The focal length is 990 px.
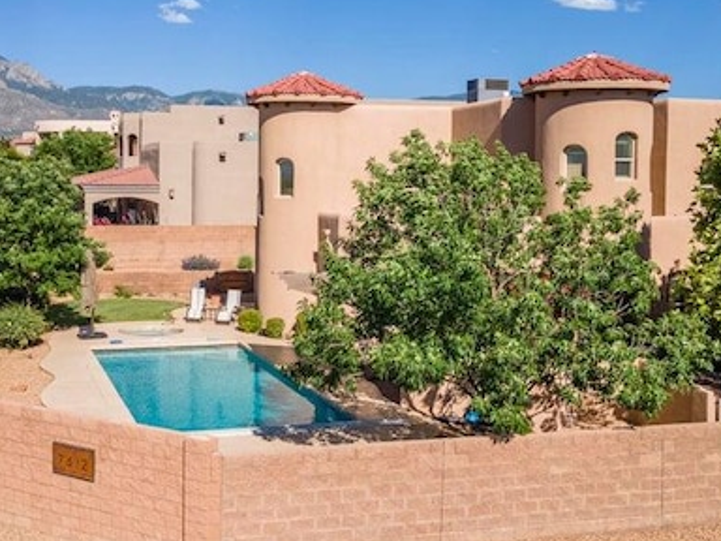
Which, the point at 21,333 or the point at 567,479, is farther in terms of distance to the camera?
the point at 21,333

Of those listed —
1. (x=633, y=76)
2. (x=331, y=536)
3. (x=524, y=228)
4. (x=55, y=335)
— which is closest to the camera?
(x=331, y=536)

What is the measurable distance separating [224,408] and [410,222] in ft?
33.0

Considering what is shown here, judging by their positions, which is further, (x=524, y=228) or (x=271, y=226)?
(x=271, y=226)

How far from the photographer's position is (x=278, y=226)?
3135 centimetres

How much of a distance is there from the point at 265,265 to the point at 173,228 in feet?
50.8

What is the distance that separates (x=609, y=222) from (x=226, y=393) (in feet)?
40.9

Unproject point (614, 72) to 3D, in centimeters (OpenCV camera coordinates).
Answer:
(666, -520, 2609)

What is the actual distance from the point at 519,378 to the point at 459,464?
1.51 meters

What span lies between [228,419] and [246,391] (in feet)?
8.72

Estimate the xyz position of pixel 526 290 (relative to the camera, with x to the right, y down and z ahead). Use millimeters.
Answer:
(2563, 299, 15465)

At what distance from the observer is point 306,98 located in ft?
99.3

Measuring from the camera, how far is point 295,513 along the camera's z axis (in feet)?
45.0

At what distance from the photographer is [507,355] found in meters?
14.0

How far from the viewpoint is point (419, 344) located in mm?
14671

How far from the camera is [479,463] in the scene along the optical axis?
1449 centimetres

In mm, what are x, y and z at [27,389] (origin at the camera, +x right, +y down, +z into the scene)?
(-8070, 2884, 23903)

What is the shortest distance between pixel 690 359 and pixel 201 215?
40.3 meters

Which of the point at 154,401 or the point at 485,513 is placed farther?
the point at 154,401

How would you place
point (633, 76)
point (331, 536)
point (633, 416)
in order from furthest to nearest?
point (633, 76)
point (633, 416)
point (331, 536)

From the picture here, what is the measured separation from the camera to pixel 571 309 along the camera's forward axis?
15.6 meters

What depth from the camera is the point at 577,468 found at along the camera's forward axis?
15.0 m

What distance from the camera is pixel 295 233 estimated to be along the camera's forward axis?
31.3 m
